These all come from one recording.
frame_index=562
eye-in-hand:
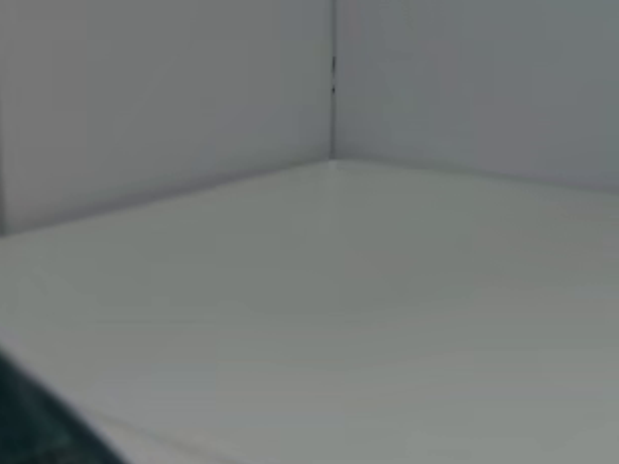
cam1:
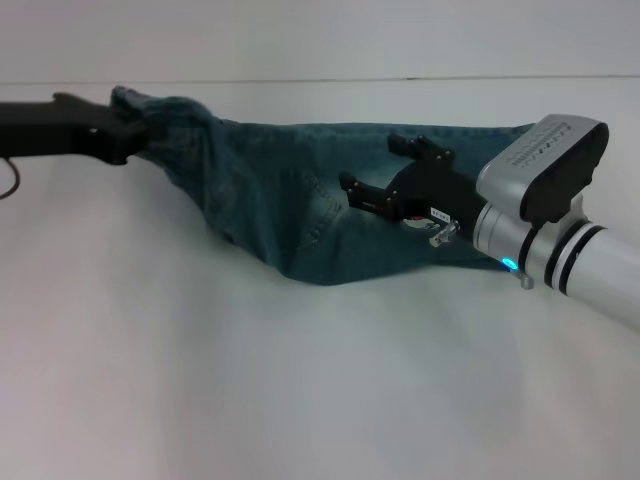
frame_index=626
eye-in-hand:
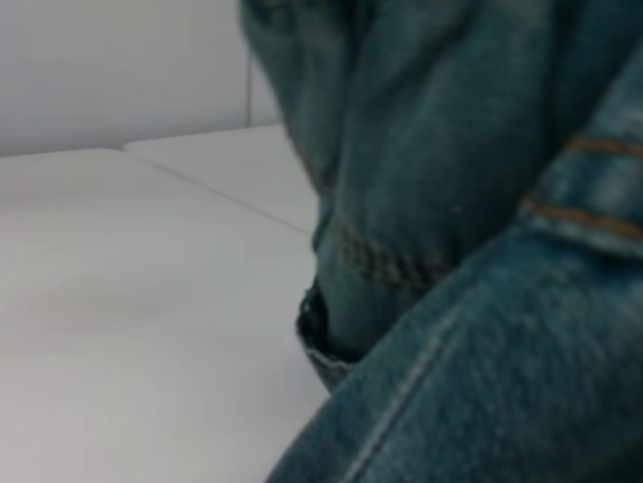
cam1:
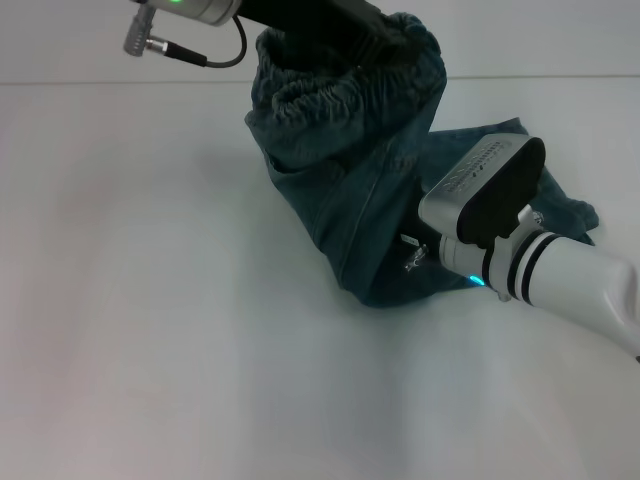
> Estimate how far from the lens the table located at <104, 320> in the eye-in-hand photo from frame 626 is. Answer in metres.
0.382 metres.
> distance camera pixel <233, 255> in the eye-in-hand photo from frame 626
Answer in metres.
0.483 metres.
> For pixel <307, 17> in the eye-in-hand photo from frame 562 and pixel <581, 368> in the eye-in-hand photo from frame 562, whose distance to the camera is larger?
Pixel <307, 17> in the eye-in-hand photo from frame 562.
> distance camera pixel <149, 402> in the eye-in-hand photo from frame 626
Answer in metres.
0.314 metres.
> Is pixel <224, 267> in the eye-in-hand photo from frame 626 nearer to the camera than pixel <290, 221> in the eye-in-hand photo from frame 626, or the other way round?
Pixel <224, 267> in the eye-in-hand photo from frame 626.
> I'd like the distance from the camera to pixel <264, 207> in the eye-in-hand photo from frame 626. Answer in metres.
0.583 metres.
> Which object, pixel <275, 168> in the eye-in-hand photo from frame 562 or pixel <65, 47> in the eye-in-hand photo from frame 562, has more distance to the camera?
Pixel <275, 168> in the eye-in-hand photo from frame 562.
